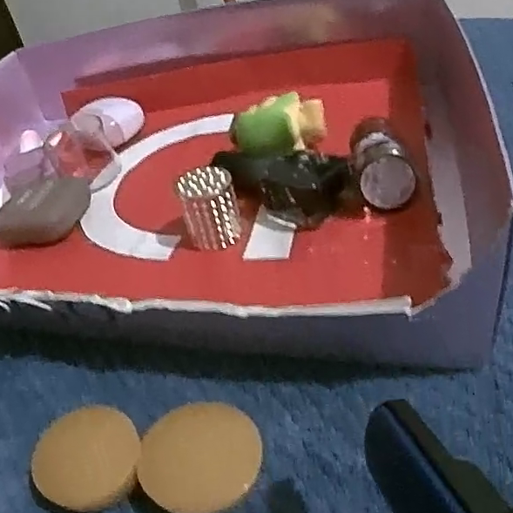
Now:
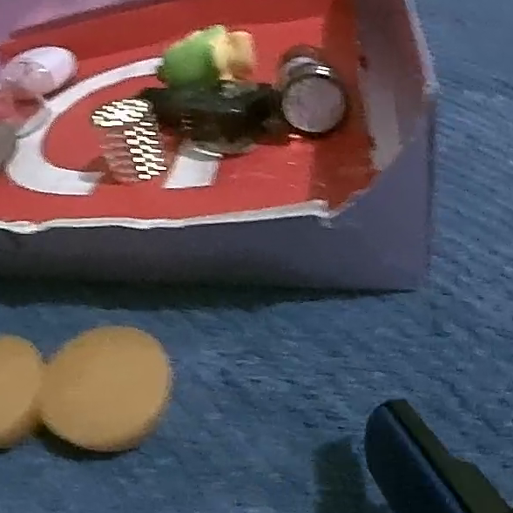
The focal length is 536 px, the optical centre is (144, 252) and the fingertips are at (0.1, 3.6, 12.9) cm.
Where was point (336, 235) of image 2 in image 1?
[417, 327]
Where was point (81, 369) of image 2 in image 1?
[176, 443]
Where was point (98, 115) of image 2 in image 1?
[183, 184]
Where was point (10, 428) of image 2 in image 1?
[107, 496]
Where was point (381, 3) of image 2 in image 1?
[443, 69]
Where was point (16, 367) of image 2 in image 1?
[110, 437]
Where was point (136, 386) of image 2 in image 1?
[229, 461]
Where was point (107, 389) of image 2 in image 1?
[202, 463]
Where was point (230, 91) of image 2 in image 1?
[304, 162]
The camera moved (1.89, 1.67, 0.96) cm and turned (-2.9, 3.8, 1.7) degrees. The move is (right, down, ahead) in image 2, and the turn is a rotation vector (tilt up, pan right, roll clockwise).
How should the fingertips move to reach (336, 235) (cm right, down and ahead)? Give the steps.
Same point in image 1: (417, 327)
Lens distortion: too large to triangulate
Depth by eye ≈ 13.6 cm
Right of the camera ≈ 5.1 cm
Down from the camera ≈ -0.5 cm
From the fingertips = (right, down, depth) - fingertips = (5.1, -0.5, 13.6) - (0.1, 3.6, 12.9) = (5.0, -4.1, 0.7) cm
Between the fingers? no
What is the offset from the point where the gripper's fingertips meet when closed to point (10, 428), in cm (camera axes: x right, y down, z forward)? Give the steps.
Same point in image 1: (107, 496)
Lens distortion: too large to triangulate
Depth by eye ≈ 14.1 cm
Right of the camera ≈ -3.8 cm
Down from the camera ≈ 4.9 cm
From the fingertips = (right, down, depth) - fingertips = (-3.8, 4.9, 14.1) - (0.1, 3.6, 12.9) = (-3.9, 1.3, 1.2) cm
Between the fingers? maybe
